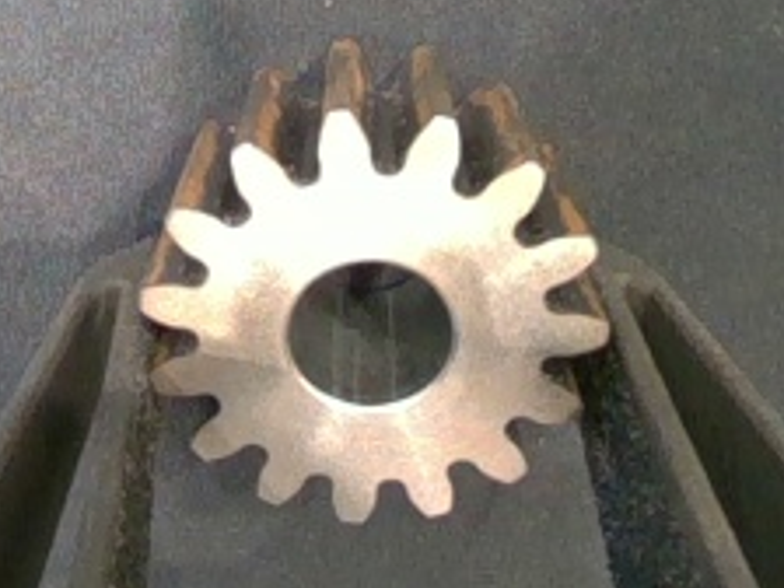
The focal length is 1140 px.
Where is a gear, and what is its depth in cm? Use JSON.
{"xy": [365, 218], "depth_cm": 9.8}
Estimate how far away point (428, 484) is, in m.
0.111
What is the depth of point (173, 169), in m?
0.121
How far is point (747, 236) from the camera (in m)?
0.119
